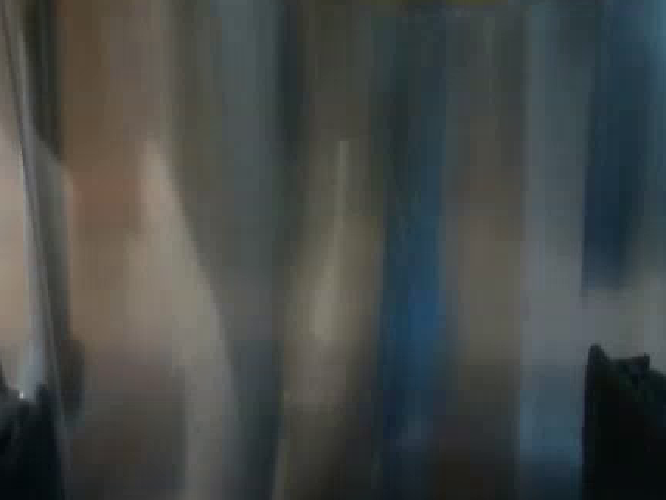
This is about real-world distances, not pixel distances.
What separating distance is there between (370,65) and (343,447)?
0.240ft

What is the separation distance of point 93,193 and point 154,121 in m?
0.02

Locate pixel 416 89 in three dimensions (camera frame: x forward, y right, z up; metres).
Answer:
(0.148, 0.013, 0.025)

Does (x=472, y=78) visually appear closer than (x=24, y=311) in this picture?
Yes

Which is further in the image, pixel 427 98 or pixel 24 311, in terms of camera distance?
pixel 24 311

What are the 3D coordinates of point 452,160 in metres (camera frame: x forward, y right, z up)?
(0.152, 0.019, 0.014)

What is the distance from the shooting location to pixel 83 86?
0.16 metres

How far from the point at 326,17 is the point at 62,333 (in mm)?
82

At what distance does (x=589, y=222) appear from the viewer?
5.97 inches

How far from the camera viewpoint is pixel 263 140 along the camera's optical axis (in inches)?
6.21

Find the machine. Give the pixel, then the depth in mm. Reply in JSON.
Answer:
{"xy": [388, 256], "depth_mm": 162}

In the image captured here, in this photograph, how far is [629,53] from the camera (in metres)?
0.14

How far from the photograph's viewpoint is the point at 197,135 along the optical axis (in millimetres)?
160

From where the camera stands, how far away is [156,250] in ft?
0.56

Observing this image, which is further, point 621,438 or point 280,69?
point 280,69

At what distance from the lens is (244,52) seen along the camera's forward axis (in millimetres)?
152

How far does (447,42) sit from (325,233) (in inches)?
1.52

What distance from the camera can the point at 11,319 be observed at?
0.578ft
